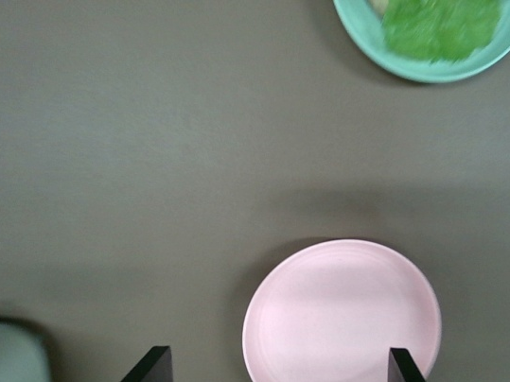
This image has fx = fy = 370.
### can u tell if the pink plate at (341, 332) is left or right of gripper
right

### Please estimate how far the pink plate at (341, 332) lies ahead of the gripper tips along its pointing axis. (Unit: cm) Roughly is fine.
22 centimetres

